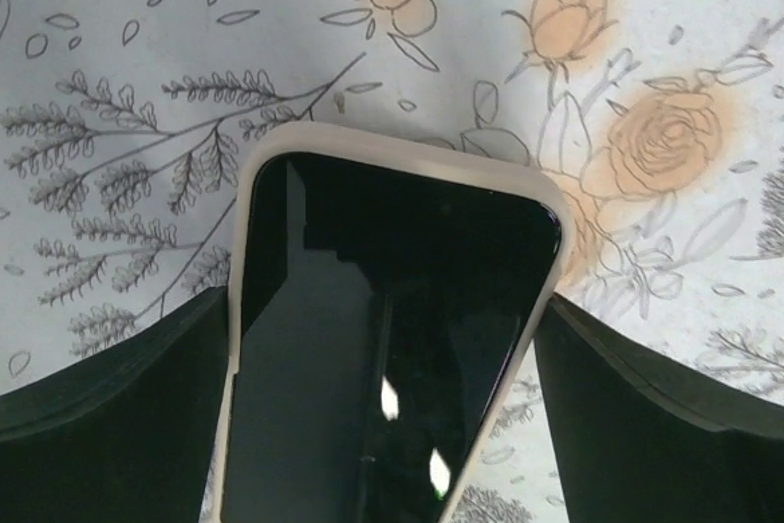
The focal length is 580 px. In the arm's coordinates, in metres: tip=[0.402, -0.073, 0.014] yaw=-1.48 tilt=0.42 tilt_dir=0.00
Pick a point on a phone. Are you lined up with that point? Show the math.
Phone: pixel (402, 242)
Spot straight below the gripper: (387, 299)
Gap right in the picture ≈ 0.003 m
Gap up in the picture ≈ 0.022 m
Picture right, in the arm's axes = (cos(yaw), sin(yaw)) = (cos(-1.48), sin(-1.48)) = (0.091, -0.996)
Picture up, in the arm's axes = (-sin(yaw), cos(yaw)) = (0.996, 0.091)
Move = gap right × picture right + gap up × picture up = 0.003 × (0.091, -0.996) + 0.022 × (0.996, 0.091) = (0.022, -0.001) m
New position = tip + move = (0.402, -0.073) + (0.022, -0.001) = (0.424, -0.074) m
Length of the move = √(0.022² + (-0.001)²) = 0.022 m
Lined up (within 0.02 m)? 0.022 ≥ 0.02, so no
